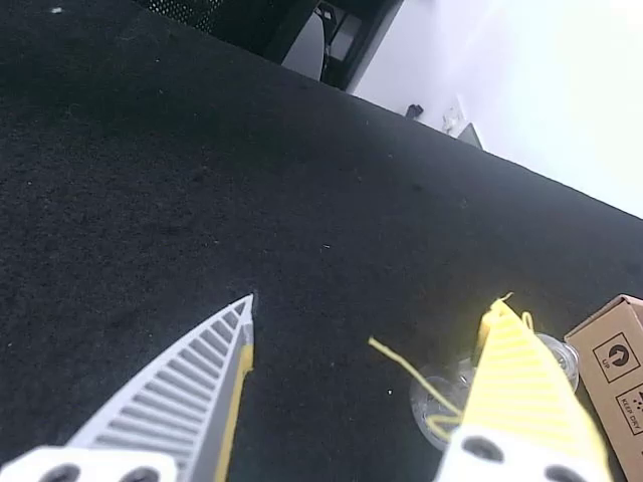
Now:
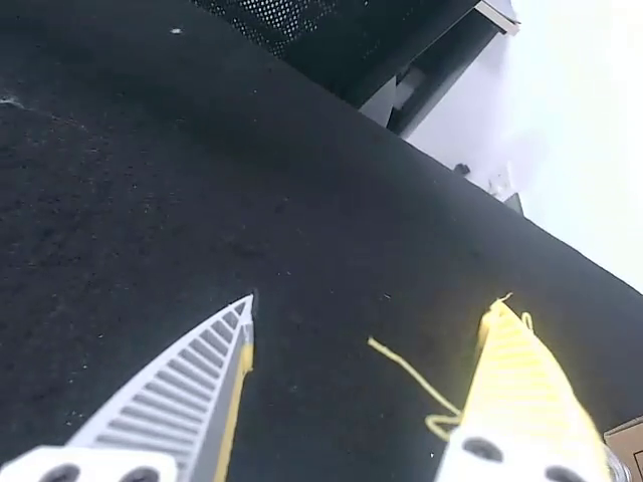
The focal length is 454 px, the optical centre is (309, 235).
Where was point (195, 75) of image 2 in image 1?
[85, 54]
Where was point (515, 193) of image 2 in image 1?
[469, 123]
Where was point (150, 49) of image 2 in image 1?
[29, 35]
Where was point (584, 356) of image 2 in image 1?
[540, 268]
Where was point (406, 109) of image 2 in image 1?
[349, 59]
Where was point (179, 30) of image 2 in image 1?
[60, 9]
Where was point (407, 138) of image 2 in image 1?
[353, 89]
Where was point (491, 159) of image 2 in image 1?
[441, 94]
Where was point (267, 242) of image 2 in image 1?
[190, 215]
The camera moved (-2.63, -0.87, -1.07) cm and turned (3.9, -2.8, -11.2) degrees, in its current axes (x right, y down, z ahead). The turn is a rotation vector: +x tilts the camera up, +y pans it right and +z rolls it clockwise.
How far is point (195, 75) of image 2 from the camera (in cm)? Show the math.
In image 1: (85, 54)
Lens distortion: small
Corrected for the turn = (85, 54) rotated by (-3.9, 2.8, 11.2) degrees = (152, 56)
Disparity in x = 152 - 195 = -43 px
Pixels from centre = 152 - 309 = -157 px
Depth = (focal length * move right - pixels from centre * move ahead) / disparity = (454 * (-2.63) - (-157) * (-1.07)) / (-43) = (-1194.02 - 167.99) / (-43) = -1362.01 / (-43) = 31.7 cm
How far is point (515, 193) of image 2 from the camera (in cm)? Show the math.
In image 1: (469, 123)
Lens distortion: small
Corrected for the turn = (469, 123) rotated by (-3.9, 2.8, 11.2) degrees = (508, 189)
Disparity in x = 508 - 515 = -7 px, too small to triangulate
Estimated depth ~ 144.8 cm
